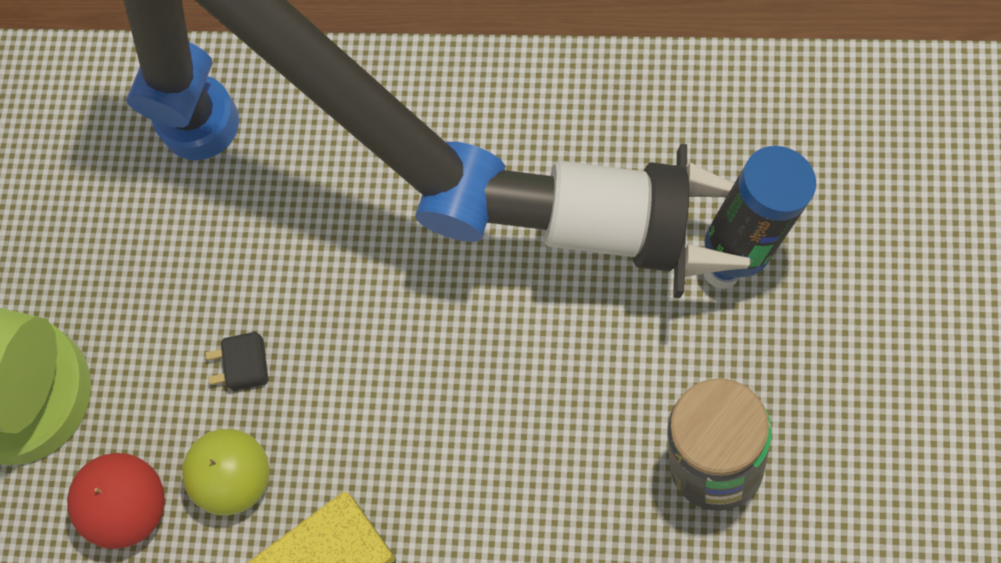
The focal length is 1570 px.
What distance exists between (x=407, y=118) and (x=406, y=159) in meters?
0.031

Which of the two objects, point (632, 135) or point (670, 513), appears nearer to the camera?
point (670, 513)

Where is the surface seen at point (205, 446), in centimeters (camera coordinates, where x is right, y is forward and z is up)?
(-23.7, 125.6, -13.3)

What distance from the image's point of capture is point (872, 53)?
4.476 feet

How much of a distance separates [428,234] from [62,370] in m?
0.329

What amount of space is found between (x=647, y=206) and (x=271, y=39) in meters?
0.311

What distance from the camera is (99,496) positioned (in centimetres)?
124.2

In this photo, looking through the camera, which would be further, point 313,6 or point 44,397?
point 313,6

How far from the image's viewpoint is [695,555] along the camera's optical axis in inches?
48.95

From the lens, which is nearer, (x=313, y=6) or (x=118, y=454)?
(x=118, y=454)

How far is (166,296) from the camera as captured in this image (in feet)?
4.490

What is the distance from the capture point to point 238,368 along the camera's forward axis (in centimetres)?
131.5

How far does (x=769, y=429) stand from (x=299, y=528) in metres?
0.387

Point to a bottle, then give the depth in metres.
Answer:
(760, 210), 1.155 metres

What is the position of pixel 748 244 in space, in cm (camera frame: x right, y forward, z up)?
(19.0, 120.0, 2.8)

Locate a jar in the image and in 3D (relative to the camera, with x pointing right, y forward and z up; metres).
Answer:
(719, 443), at (0.157, 1.128, -0.117)

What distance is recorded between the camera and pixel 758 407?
1133mm

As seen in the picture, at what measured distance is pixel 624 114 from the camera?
137.3cm

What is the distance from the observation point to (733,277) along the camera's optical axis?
4.234 feet
